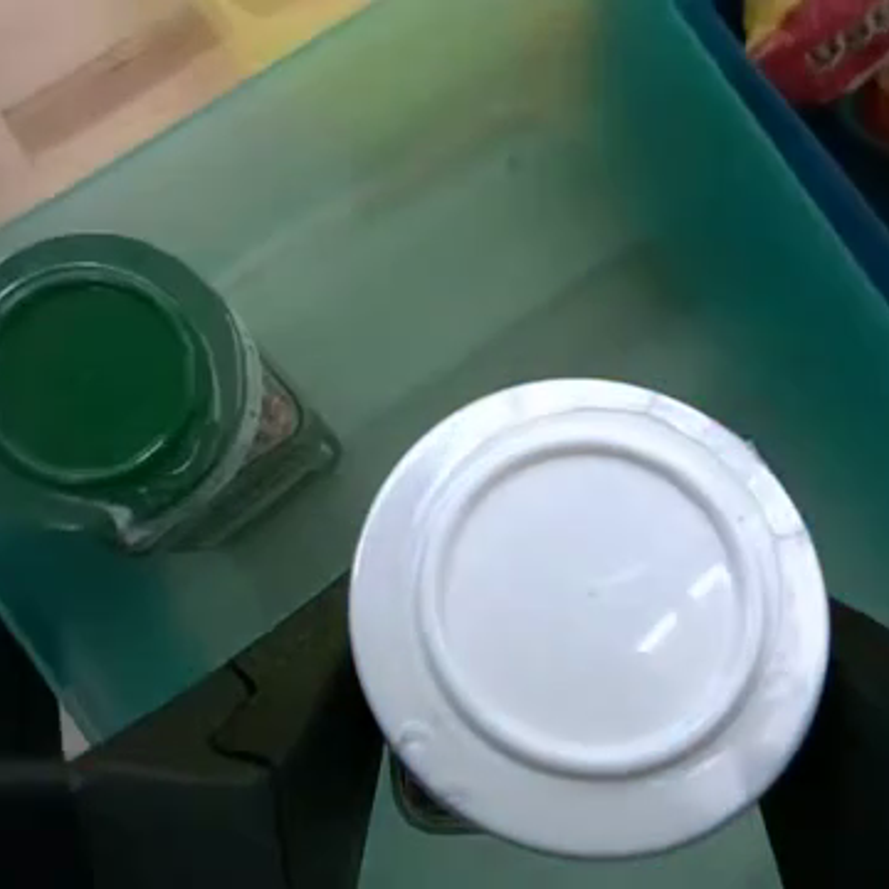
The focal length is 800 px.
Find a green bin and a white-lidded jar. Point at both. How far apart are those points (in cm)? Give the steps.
Green bin: pixel (495, 223), depth ~ 23.2 cm
White-lidded jar: pixel (591, 593), depth ~ 7.3 cm
Offset across the image ~ 7.9 cm
Depth offset = 23.2 - 7.3 = 15.9 cm
Distance = sqrt(offset across the image**2 + depth offset**2) = sqrt(7.9**2 + 15.9**2) = 17.8 cm
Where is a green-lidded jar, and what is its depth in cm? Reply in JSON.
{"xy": [102, 383], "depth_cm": 11.5}
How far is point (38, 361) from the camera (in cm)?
11.5
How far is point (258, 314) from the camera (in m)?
0.226
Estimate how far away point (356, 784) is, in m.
0.084
